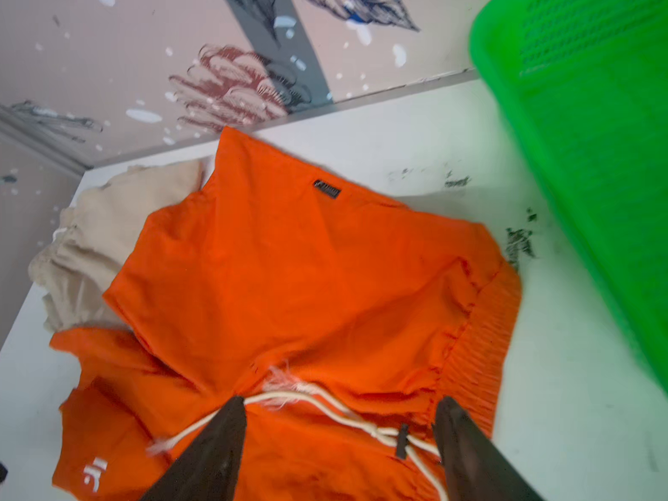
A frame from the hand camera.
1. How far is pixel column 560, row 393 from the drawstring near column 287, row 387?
9.1 inches
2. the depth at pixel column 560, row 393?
8.7 inches
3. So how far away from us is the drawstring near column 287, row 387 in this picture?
11.0 inches
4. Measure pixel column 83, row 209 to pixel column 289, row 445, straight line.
19.4 inches
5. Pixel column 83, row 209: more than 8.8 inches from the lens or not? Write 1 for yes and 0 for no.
1
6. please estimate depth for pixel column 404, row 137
14.4 inches
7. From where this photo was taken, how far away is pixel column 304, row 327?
12.5 inches
